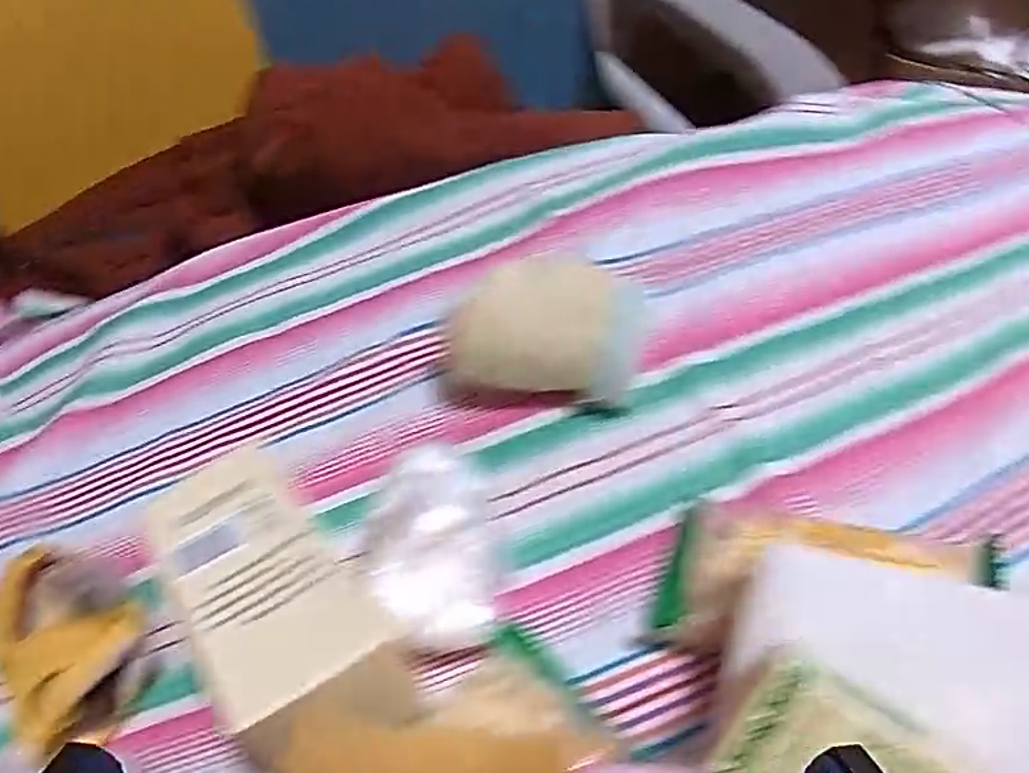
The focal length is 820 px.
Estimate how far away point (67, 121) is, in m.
0.86
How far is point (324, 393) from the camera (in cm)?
36.0
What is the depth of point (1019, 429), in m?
0.27
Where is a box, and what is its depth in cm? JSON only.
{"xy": [284, 631], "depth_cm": 22.4}
